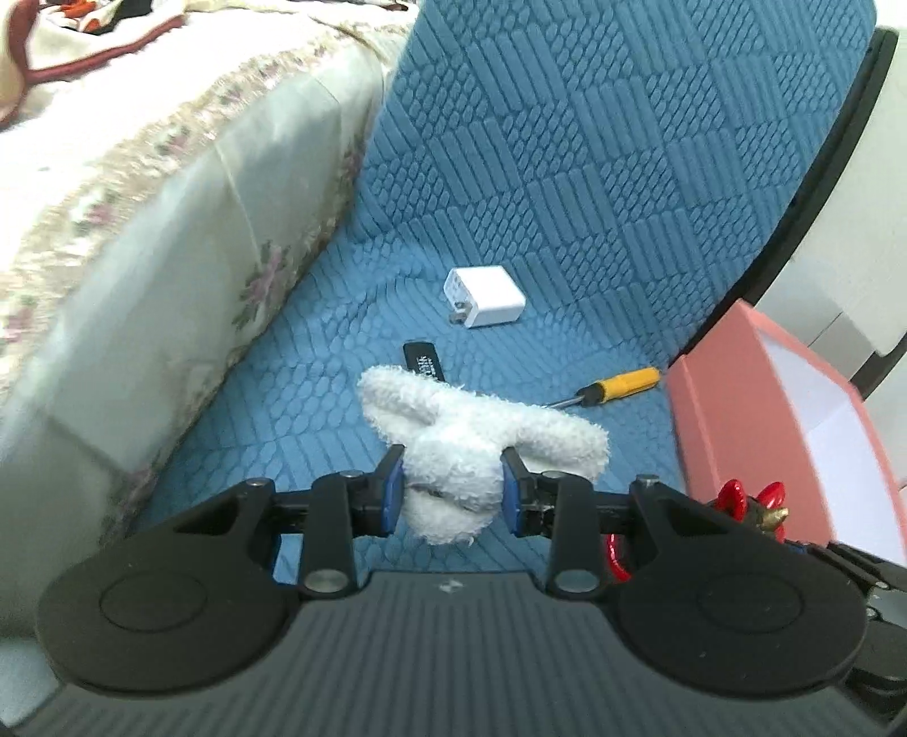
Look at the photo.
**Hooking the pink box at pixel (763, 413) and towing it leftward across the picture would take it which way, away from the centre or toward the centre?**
toward the centre

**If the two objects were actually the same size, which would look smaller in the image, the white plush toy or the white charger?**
the white charger

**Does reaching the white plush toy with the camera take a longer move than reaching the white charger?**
no

